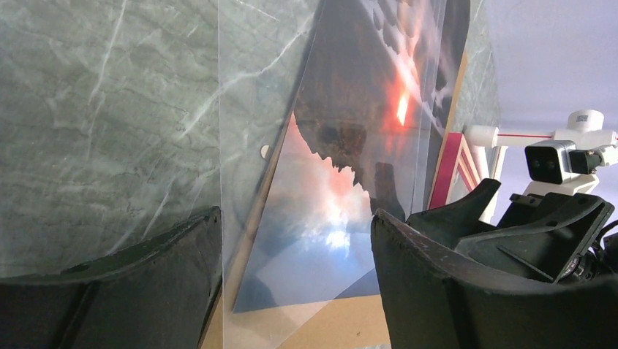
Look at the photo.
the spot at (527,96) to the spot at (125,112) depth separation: 0.640 m.
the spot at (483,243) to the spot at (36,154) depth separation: 0.166 m.
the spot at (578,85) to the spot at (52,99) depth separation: 0.564 m.
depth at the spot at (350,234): 0.255 m.
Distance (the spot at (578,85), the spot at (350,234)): 0.710 m.
